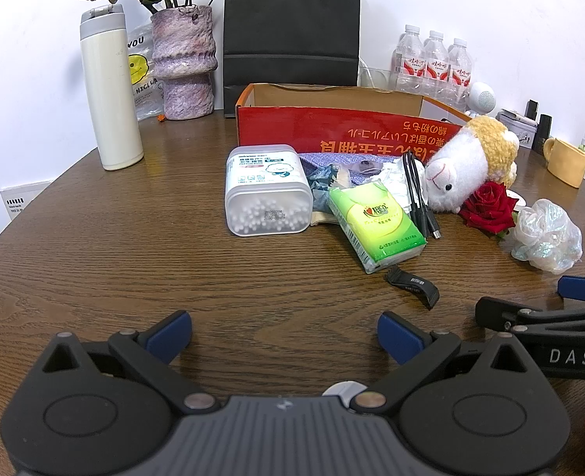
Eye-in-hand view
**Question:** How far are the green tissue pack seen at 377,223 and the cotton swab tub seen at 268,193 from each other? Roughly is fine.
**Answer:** 8 cm

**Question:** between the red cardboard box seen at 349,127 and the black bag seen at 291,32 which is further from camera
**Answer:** the black bag

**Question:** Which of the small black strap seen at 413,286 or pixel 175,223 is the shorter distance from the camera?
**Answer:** the small black strap seen at 413,286

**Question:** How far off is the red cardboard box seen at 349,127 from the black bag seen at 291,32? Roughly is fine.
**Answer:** 30 cm

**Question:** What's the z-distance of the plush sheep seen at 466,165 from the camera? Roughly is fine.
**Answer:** 22 cm

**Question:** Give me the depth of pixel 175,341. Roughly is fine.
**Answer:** 12 cm

